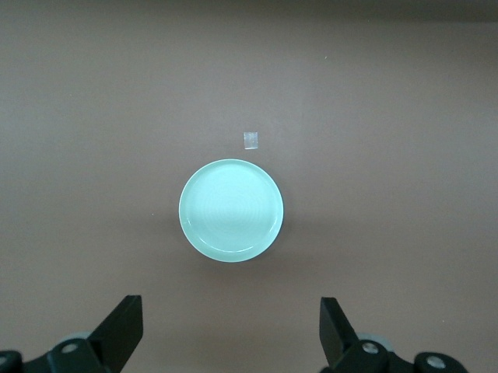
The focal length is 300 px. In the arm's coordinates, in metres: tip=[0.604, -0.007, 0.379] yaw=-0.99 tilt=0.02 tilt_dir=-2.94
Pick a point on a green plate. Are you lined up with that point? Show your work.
Green plate: pixel (230, 213)
Going straight down, the gripper lands at: (247, 201)
Error right in the picture ≈ -0.032 m
Error up in the picture ≈ -0.021 m
Picture right, in the arm's axes = (cos(yaw), sin(yaw)) = (cos(-0.99), sin(-0.99)) = (0.549, -0.836)
Picture up, in the arm's axes = (-sin(yaw), cos(yaw)) = (0.836, 0.549)
Move = error right × picture right + error up × picture up = -0.032 × (0.549, -0.836) + (-0.021) × (0.836, 0.549) = (-0.035, 0.015) m
Target = tip + move = (0.604, -0.007) + (-0.035, 0.015) = (0.569, 0.008) m
Distance to move = √((-0.035)² + 0.015²) = 0.038 m
Lined up (within 0.02 m)? 0.038 ≥ 0.02, so no
